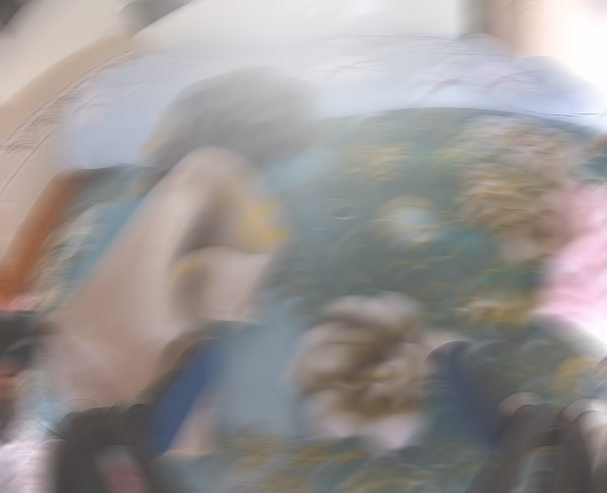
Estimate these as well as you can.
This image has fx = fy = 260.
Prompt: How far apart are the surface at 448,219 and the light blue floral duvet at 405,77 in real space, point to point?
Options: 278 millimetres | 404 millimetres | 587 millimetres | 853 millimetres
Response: 404 millimetres

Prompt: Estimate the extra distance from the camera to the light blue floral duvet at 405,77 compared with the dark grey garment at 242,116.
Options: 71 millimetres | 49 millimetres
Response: 71 millimetres

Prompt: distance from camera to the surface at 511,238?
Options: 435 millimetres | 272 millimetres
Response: 272 millimetres

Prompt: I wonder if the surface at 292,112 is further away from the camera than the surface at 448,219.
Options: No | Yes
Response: Yes

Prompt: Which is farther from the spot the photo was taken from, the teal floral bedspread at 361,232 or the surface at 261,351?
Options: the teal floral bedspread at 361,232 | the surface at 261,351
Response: the teal floral bedspread at 361,232

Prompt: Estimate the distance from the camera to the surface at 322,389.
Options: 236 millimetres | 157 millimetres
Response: 236 millimetres

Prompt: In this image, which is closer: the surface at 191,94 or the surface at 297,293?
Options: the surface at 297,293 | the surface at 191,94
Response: the surface at 297,293

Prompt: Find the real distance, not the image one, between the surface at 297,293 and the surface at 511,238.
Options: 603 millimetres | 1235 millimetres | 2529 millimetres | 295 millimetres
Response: 295 millimetres

